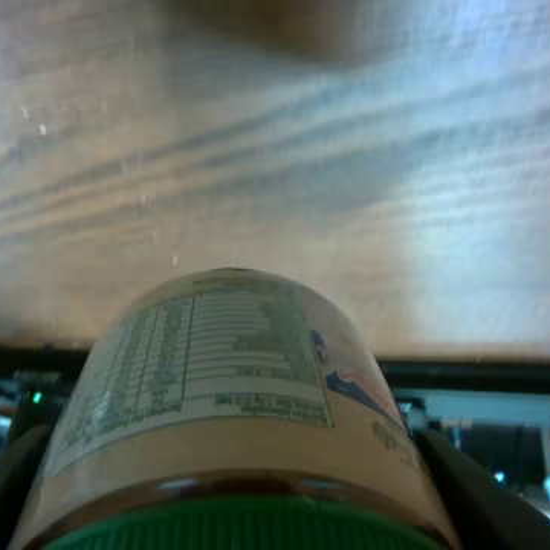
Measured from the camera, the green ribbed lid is 57 millimetres away.
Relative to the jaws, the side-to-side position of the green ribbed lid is 3 millimetres left.
